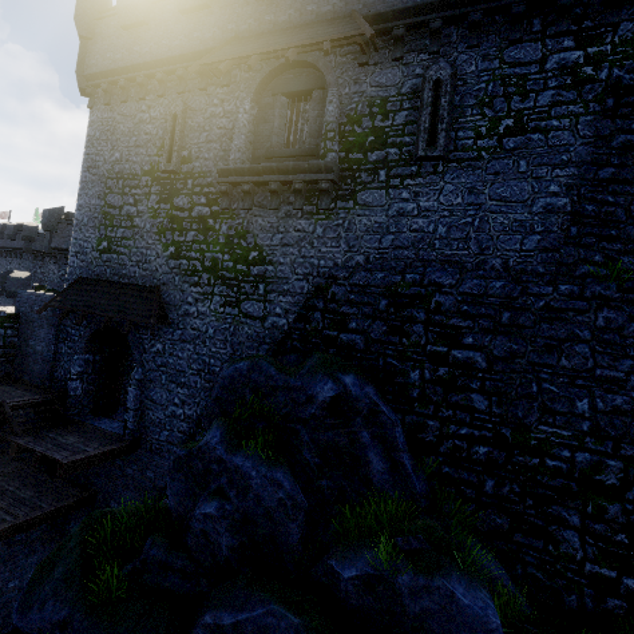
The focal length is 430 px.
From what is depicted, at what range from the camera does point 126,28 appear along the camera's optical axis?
1573cm

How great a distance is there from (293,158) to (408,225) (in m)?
4.61

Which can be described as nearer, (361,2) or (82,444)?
(361,2)

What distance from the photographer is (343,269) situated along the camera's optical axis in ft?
40.8

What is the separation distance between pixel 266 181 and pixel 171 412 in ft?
27.8

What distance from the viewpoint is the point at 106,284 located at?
1606cm

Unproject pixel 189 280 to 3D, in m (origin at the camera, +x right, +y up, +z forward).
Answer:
(-4.53, 1.33, 14.67)

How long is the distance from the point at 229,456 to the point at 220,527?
1.35 meters

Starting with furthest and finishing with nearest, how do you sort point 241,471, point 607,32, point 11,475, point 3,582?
point 11,475
point 3,582
point 607,32
point 241,471

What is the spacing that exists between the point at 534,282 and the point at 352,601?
308 inches

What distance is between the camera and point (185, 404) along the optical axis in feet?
47.7

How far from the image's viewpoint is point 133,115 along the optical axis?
16.1 metres

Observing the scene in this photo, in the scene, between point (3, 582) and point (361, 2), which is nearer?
point (361, 2)

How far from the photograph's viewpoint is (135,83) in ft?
52.7

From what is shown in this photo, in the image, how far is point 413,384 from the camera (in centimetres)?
1099

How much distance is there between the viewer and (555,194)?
1059cm

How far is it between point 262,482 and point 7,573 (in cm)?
1131

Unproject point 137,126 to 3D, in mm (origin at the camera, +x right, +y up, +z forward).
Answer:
(-7135, 7559, 15931)

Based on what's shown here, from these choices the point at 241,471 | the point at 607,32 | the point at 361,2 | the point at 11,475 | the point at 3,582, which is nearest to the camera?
the point at 241,471

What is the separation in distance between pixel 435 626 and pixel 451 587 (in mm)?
691

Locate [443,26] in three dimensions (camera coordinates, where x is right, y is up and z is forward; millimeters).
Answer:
(3471, 8089, 11654)

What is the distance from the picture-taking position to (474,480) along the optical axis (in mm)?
10098

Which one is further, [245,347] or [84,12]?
[84,12]
